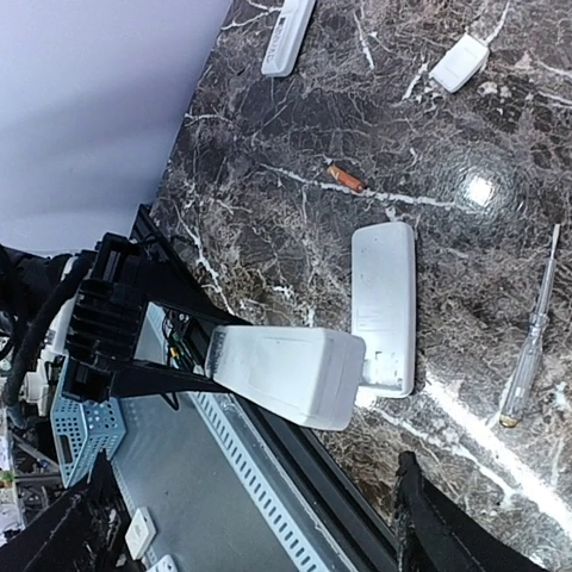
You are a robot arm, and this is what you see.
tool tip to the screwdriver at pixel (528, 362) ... 21 cm
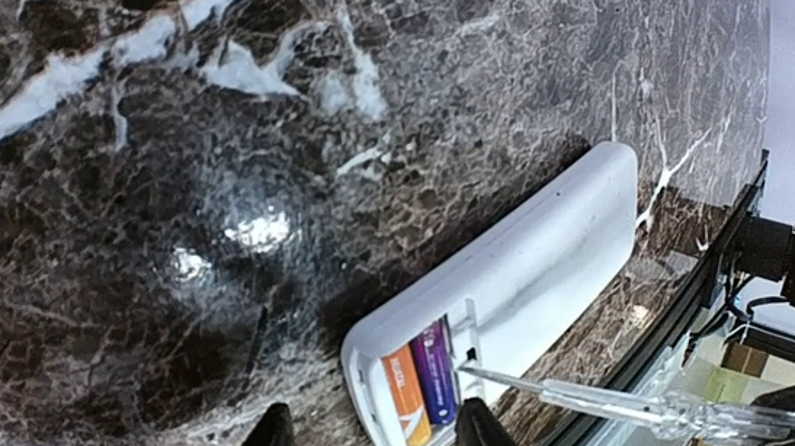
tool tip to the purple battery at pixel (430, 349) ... 3 cm
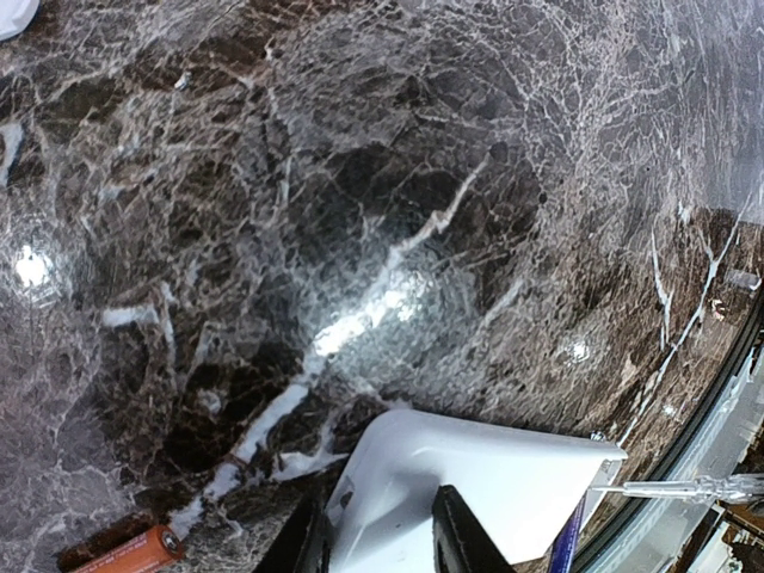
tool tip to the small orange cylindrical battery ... 6 cm
